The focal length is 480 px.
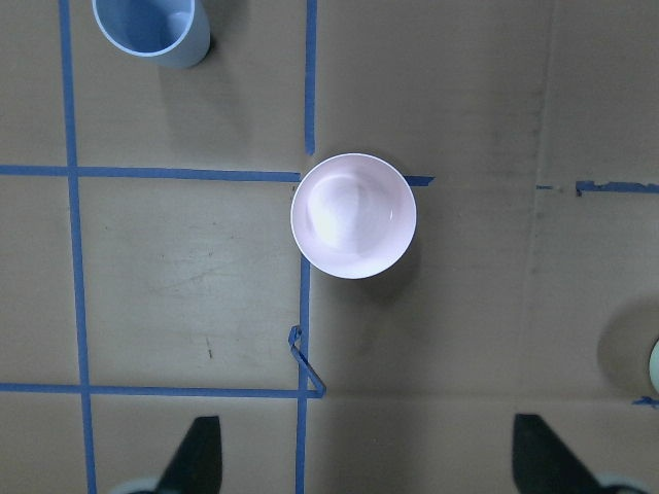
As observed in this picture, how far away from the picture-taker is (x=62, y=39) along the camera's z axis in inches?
18.23

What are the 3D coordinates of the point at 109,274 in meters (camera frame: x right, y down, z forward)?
(-0.237, 0.030, 0.503)

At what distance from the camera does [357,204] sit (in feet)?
1.610

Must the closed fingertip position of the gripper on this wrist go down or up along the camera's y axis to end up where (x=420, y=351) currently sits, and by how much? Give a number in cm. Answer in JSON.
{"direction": "down", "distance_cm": 5.7}

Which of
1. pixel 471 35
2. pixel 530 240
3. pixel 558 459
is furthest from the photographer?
pixel 530 240

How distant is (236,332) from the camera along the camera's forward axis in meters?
0.517

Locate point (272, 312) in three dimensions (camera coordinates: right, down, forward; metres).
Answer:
(-0.067, 0.071, 0.514)

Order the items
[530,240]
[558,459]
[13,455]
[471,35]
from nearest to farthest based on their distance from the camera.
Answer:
[558,459] → [471,35] → [530,240] → [13,455]

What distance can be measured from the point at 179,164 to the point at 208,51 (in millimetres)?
114

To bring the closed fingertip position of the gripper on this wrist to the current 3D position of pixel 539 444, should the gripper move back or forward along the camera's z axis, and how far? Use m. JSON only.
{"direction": "back", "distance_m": 0.033}

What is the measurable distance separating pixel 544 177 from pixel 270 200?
284 mm

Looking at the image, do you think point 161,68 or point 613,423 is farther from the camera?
point 613,423

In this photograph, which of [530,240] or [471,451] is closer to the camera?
[530,240]

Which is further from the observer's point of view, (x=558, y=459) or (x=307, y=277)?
(x=307, y=277)

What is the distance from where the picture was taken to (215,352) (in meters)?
0.521

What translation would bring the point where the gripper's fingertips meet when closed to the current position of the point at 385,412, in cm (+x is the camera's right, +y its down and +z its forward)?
(4.6, 12.8, 37.5)

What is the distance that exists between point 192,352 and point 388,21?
39.9 centimetres

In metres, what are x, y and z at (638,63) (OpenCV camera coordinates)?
(0.305, -0.183, 0.474)

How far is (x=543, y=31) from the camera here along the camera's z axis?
46.7 centimetres

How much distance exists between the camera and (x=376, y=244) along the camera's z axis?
0.491 meters

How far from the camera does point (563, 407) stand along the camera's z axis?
0.538m

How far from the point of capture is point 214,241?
0.499 m

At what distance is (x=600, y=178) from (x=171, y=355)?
49.4 cm

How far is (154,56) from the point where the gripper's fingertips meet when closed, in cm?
33.4

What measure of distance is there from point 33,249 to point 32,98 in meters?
0.154

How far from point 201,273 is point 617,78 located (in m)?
0.470

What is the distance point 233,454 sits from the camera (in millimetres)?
542
